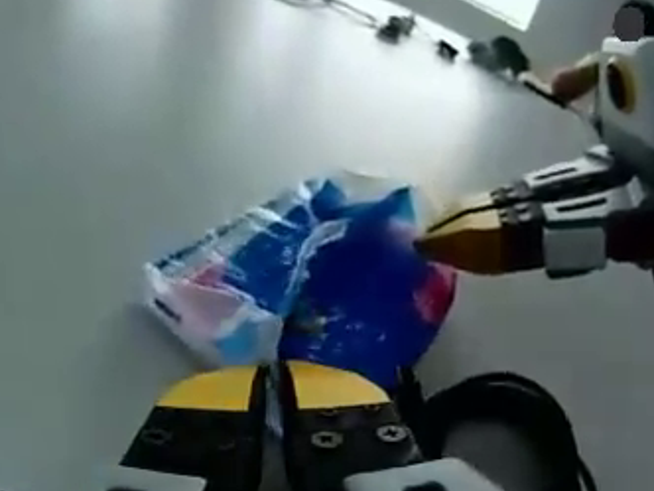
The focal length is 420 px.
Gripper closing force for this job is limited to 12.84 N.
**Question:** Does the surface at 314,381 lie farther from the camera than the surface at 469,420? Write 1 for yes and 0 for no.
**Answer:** 0

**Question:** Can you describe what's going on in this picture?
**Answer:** A crumpled, shiny blue, white and pink plastic item lies on a pale grey surface. Yellow-and-black gripper jaws reach in from the bottom edge, and another robot arm with a yellowish tip reaches in from the right. Some small dark objects sit along the far edge.

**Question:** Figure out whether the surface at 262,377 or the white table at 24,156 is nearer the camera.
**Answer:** the surface at 262,377

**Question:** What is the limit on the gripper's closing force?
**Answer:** 12.84 N

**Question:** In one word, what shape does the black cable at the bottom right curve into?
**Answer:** Loop

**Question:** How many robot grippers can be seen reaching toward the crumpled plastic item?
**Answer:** Two

